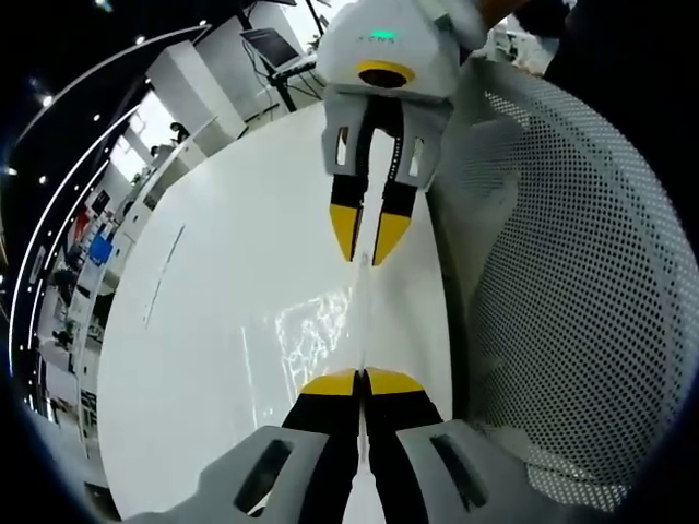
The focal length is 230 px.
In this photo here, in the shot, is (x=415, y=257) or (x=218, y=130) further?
(x=218, y=130)

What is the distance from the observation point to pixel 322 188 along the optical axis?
341 millimetres

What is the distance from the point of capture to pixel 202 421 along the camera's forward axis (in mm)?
201

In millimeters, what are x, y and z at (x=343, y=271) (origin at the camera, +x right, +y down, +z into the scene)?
(-14, 8, 250)

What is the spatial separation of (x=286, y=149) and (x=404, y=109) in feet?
1.432

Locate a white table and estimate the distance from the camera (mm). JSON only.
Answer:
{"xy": [208, 273], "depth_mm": 340}

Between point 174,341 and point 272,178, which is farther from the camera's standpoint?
point 272,178

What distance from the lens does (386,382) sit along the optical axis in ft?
0.285

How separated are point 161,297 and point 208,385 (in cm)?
29.0

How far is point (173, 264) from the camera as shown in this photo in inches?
16.36

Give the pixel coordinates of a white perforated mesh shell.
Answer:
(568, 251)

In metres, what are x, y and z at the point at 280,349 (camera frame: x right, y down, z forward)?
(-0.081, 0.092, 0.226)

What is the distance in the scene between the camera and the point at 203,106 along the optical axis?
2.762m

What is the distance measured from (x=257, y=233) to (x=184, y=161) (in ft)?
9.973

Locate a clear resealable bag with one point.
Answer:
[322,328]

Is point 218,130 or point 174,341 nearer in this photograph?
point 174,341

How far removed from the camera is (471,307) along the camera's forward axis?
7.42 inches

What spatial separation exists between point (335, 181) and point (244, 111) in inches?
214.13

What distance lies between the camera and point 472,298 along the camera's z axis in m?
0.190

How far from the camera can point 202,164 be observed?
0.787 meters
